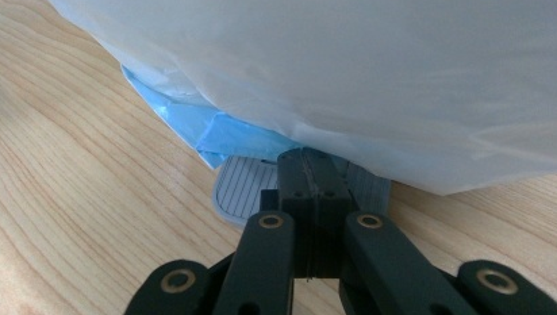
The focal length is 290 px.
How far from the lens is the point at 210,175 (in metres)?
0.14

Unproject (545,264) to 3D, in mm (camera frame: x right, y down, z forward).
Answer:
(93, 37, 102)

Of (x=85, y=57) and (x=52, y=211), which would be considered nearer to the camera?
(x=52, y=211)

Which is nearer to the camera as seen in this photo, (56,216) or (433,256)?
(433,256)

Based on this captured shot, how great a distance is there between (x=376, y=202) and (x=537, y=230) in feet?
0.22

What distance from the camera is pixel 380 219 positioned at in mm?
71

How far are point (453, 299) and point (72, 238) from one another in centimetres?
14.3

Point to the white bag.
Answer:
[368, 77]

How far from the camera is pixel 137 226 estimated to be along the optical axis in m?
0.13

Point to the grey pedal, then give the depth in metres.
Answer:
[244, 194], 0.105 metres

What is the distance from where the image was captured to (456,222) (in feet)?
0.38

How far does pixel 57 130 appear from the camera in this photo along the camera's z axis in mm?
169

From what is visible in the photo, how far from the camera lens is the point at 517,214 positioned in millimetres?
114

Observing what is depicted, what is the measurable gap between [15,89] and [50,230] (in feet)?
0.43

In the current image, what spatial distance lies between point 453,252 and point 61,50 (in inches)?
11.23

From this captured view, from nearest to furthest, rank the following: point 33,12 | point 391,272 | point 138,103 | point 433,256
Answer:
point 391,272, point 433,256, point 138,103, point 33,12

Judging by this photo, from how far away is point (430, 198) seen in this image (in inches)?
4.78

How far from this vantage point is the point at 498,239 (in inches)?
4.28

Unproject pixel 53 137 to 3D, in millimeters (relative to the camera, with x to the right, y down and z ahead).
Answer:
(-129, -12, 166)
